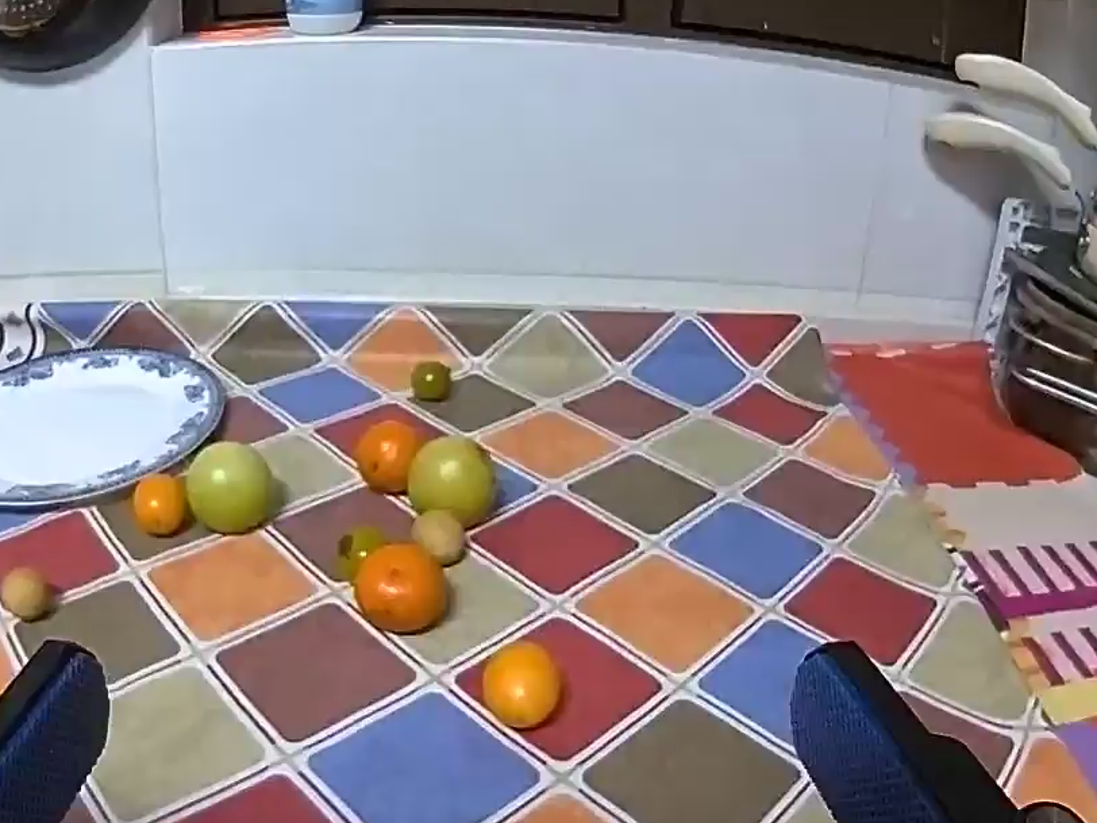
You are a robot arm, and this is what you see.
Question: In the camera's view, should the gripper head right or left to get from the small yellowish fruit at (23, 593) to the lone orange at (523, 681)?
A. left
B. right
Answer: B

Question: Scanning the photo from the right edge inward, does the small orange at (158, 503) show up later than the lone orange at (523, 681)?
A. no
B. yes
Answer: B

